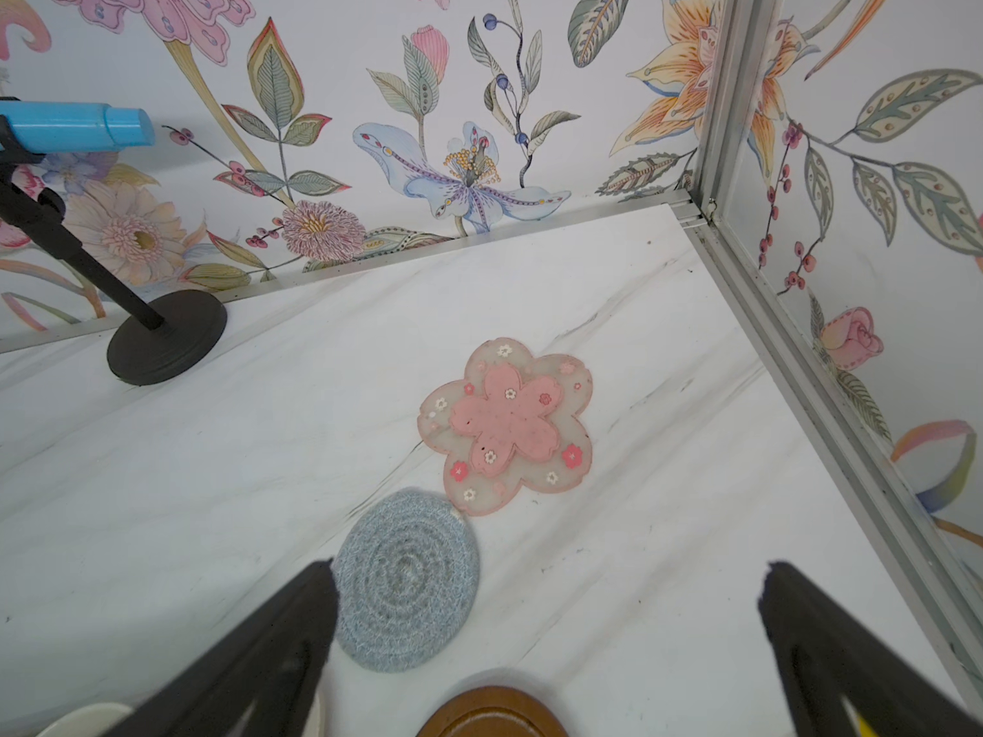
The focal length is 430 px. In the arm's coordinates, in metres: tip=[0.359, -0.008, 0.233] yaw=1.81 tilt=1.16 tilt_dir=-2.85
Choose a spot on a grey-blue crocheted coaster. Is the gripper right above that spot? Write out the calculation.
Grey-blue crocheted coaster: at (404, 562)
Going straight down, the gripper lands at: (580, 677)
Gap right in the image ≈ -0.121 m
Gap up in the image ≈ 0.064 m
Image right, in the arm's axes = (cos(yaw), sin(yaw)) = (cos(1.81), sin(1.81)) = (-0.237, 0.972)
Image up, in the arm's axes = (-sin(yaw), cos(yaw)) = (-0.972, -0.237)
Move = gap right × image right + gap up × image up = -0.121 × (-0.237, 0.972) + 0.064 × (-0.972, -0.237) = (-0.034, -0.133) m
Goal = tip + move = (0.359, -0.008) + (-0.034, -0.133) = (0.325, -0.141) m
Distance to move = √((-0.034)² + (-0.133)²) = 0.137 m
Lined up (within 0.02 m)? 0.137 ≥ 0.02, so no
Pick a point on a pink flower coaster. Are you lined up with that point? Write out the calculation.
Pink flower coaster: at (499, 419)
Going straight down, the gripper lands at: (580, 677)
Gap right in the image ≈ -0.060 m
Gap up in the image ≈ 0.168 m
Image right, in the arm's axes = (cos(yaw), sin(yaw)) = (cos(1.81), sin(1.81)) = (-0.237, 0.972)
Image up, in the arm's axes = (-sin(yaw), cos(yaw)) = (-0.972, -0.237)
Move = gap right × image right + gap up × image up = -0.060 × (-0.237, 0.972) + 0.168 × (-0.972, -0.237) = (-0.149, -0.098) m
Goal = tip + move = (0.359, -0.008) + (-0.149, -0.098) = (0.210, -0.106) m
Distance to move = √((-0.149)² + (-0.098)²) = 0.178 m
Lined up (within 0.02 m)? 0.178 ≥ 0.02, so no
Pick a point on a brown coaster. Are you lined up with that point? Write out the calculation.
Brown coaster: at (495, 717)
Going straight down, the gripper lands at: (580, 677)
Gap right in the image ≈ -0.050 m
Gap up in the image ≈ -0.018 m
Image right, in the arm's axes = (cos(yaw), sin(yaw)) = (cos(1.81), sin(1.81)) = (-0.237, 0.972)
Image up, in the arm's axes = (-sin(yaw), cos(yaw)) = (-0.972, -0.237)
Move = gap right × image right + gap up × image up = -0.050 × (-0.237, 0.972) + (-0.018) × (-0.972, -0.237) = (0.029, -0.044) m
Goal = tip + move = (0.359, -0.008) + (0.029, -0.044) = (0.388, -0.052) m
Distance to move = √(0.029² + (-0.044)²) = 0.053 m
Lined up (within 0.02 m)? 0.053 ≥ 0.02, so no
